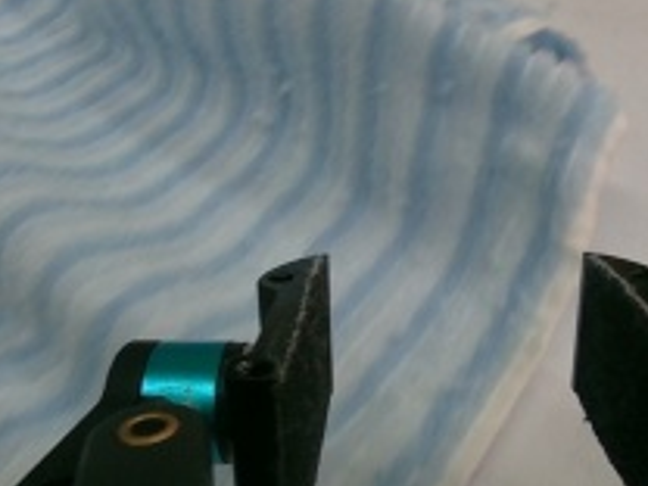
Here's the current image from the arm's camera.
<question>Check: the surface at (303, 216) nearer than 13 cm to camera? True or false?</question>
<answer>false</answer>
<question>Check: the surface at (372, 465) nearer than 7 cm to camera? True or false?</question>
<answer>false</answer>
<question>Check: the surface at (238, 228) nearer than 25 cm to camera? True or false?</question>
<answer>true</answer>
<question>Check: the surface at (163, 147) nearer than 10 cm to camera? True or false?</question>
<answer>false</answer>
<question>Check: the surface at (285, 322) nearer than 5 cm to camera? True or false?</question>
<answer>false</answer>
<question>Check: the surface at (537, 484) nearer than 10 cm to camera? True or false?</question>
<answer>false</answer>
